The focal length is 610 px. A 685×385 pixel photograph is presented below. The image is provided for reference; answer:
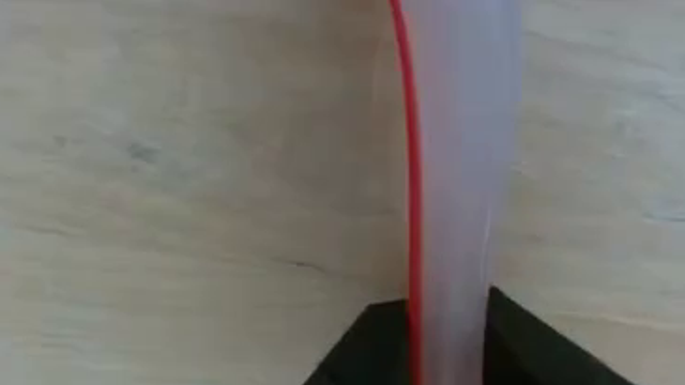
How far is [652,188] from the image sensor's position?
0.090m

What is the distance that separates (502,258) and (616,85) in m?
0.031

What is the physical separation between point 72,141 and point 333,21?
0.131 ft

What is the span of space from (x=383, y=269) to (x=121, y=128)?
0.043m

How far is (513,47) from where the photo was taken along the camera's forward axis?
0.278 feet

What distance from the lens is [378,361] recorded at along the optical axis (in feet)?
0.250

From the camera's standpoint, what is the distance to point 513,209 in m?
0.091

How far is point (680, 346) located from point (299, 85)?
0.075 metres

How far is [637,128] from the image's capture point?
8.8 cm

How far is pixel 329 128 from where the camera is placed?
0.087 m

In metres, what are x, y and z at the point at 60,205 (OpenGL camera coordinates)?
(-0.040, -0.002, -0.089)

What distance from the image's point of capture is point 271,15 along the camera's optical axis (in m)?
0.083

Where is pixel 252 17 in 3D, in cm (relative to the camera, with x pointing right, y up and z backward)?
(-1.2, 2.3, -8.3)

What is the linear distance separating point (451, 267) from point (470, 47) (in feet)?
0.107

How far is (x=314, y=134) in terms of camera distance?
0.087 metres

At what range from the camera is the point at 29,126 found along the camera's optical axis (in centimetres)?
8.6

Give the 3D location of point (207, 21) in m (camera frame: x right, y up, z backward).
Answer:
(-0.018, 0.023, -0.083)

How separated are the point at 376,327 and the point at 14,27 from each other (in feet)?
0.209
